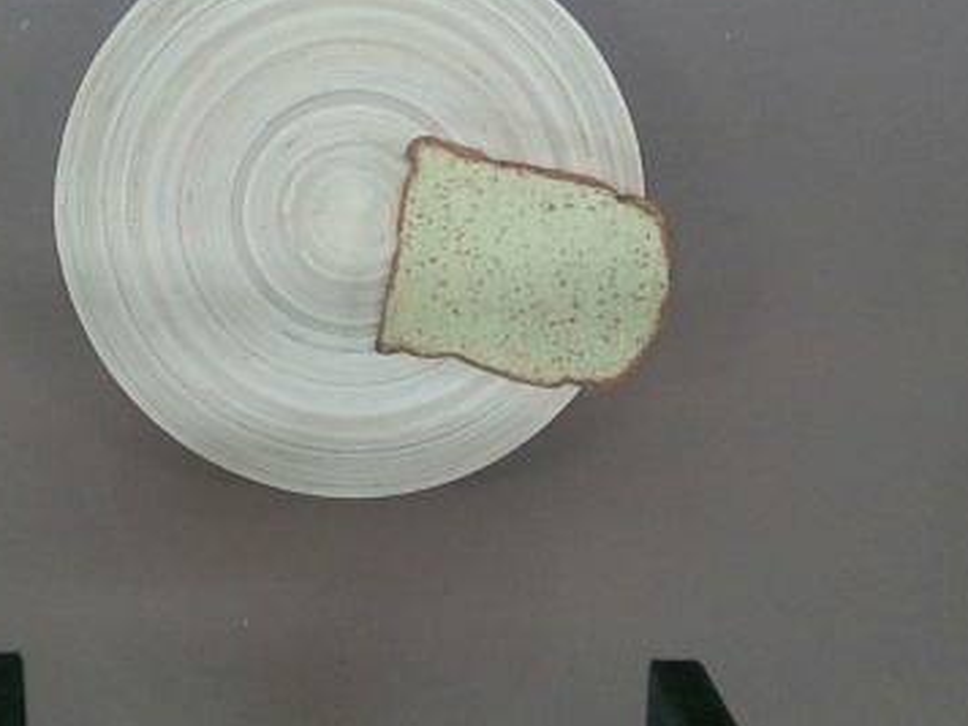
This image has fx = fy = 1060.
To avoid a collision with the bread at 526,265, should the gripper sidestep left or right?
left
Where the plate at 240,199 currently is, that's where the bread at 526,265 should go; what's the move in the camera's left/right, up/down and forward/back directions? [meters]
left: 0.149; up: 0.035; forward: 0.024
